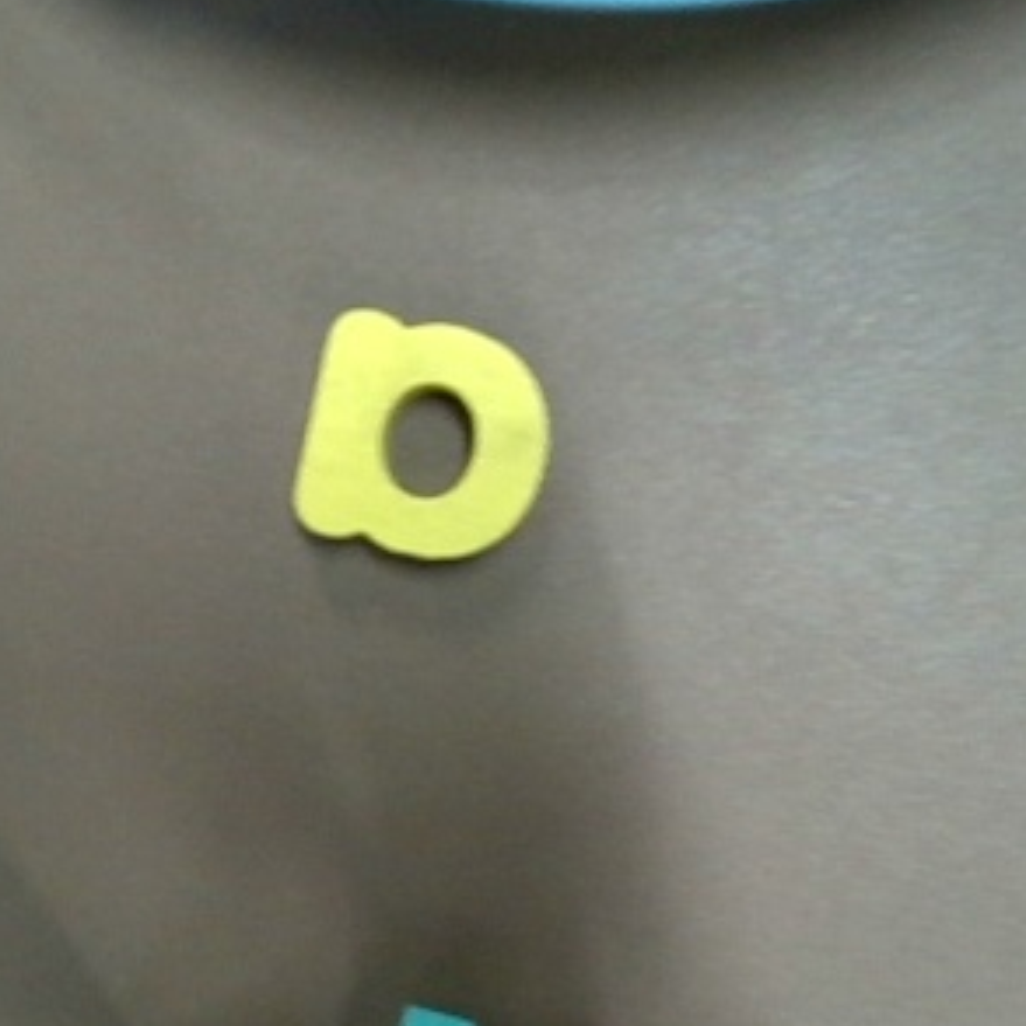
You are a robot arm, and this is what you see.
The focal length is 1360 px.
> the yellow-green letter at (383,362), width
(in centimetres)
approx. 2.5 centimetres
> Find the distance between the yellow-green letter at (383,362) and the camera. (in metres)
approx. 0.141 metres
